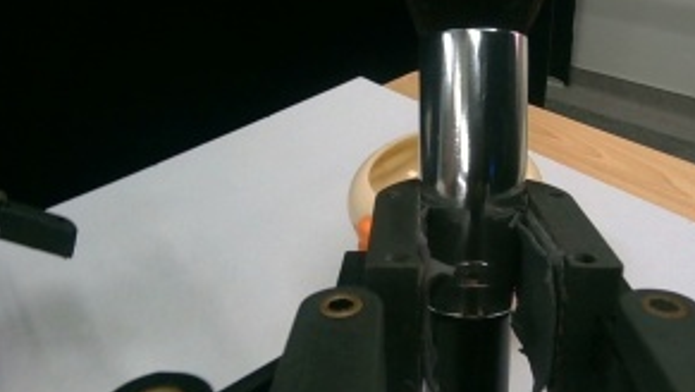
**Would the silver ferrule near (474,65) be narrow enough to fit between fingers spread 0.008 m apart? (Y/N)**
N

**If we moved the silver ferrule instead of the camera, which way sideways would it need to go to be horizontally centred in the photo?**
left

